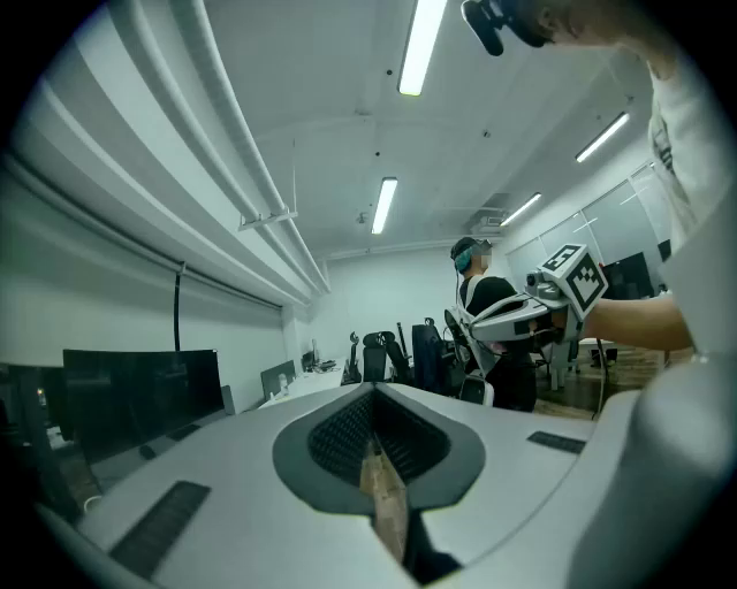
In this picture, how far from the camera is the spot at column 325, row 138? -> 163cm from the camera.
Quick one: depth of the spot at column 449, row 159? -> About 217cm.
Could you estimate how far the spot at column 250, row 273 is from the camera? -> It's roughly 149cm from the lens.
